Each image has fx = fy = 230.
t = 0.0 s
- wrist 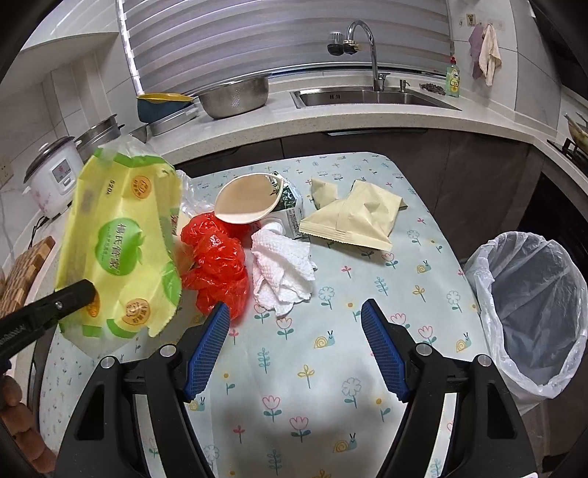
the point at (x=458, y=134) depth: 50.1 cm.
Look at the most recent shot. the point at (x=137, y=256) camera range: 12.3 cm.
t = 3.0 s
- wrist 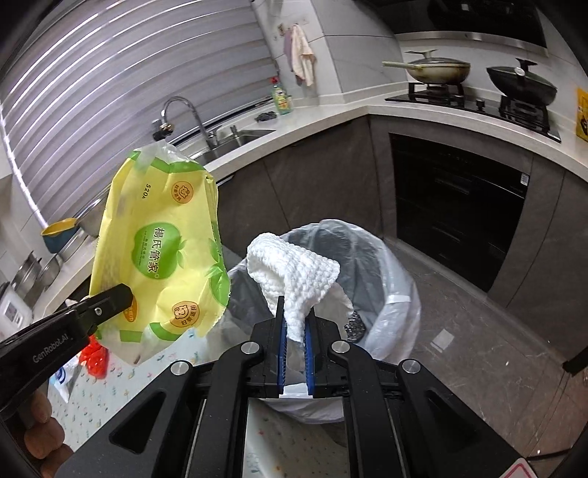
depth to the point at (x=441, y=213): 82.1 cm.
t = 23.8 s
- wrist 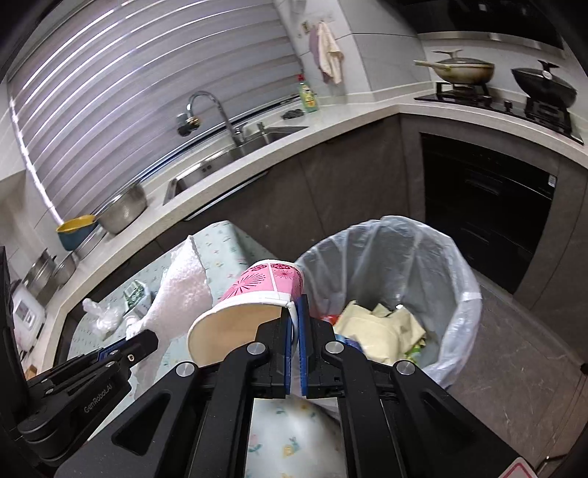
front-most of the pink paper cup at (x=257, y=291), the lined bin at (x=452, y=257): The pink paper cup.
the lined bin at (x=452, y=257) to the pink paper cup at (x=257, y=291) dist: 23.6 cm.
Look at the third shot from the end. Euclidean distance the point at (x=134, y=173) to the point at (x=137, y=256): 5.9 cm.
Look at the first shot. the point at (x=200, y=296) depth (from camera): 21.6 cm.
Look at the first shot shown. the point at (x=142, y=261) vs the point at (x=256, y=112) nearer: The point at (x=142, y=261).
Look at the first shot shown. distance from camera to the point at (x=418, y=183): 63.5 cm.
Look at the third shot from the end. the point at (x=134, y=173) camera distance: 12.6 cm.
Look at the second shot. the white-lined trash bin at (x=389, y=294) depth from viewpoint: 23.2 cm.
